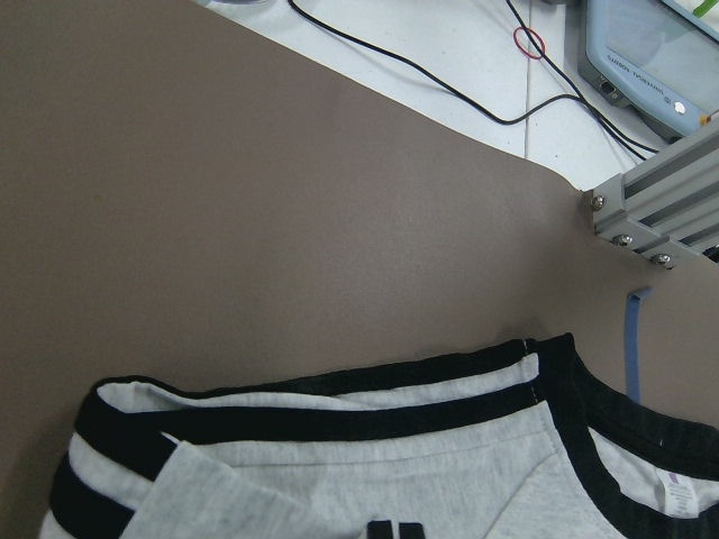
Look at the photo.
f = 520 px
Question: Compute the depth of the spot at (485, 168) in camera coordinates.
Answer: 297 millimeters.

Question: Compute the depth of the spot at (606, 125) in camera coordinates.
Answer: 559 millimeters.

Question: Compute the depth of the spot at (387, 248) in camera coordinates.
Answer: 249 millimeters.

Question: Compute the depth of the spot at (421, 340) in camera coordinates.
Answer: 240 millimeters.

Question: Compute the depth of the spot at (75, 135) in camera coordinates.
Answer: 204 millimeters.

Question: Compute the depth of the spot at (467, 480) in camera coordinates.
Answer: 221 millimeters.

